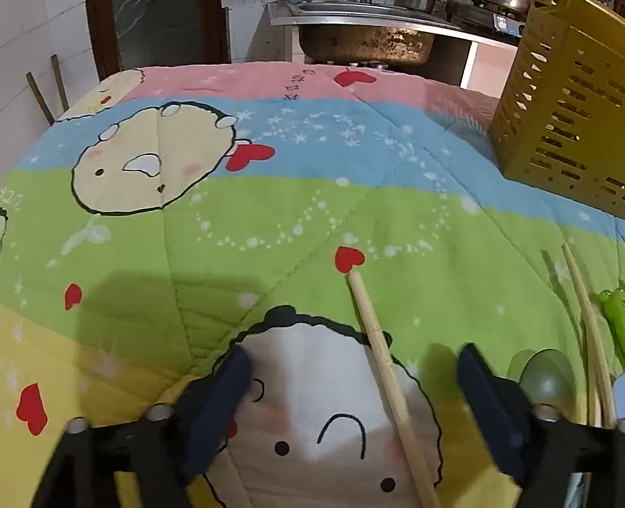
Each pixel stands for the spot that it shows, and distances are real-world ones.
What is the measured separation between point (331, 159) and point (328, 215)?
50 mm

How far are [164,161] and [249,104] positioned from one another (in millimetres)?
95

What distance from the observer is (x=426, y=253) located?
0.150 m

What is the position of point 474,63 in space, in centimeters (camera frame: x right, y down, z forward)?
(51.3, -64.7, 81.8)

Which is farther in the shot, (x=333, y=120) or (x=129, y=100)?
(x=129, y=100)

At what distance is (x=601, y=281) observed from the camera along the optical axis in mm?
137

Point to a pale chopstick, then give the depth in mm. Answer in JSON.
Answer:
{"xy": [393, 392], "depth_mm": 109}

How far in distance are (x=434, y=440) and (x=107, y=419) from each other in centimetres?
13.0

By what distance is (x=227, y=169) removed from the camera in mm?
192

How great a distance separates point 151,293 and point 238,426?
0.074m

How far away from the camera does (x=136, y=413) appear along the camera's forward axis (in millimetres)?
101

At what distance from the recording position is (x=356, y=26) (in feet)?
2.480

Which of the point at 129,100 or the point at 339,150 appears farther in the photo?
the point at 129,100

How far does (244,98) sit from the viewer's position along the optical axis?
0.852ft

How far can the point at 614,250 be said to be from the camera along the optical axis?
153mm

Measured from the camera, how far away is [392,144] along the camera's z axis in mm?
206

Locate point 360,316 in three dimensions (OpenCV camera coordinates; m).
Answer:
(0.020, 0.026, 0.130)

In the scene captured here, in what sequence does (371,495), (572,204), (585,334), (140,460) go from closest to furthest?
(140,460), (371,495), (585,334), (572,204)
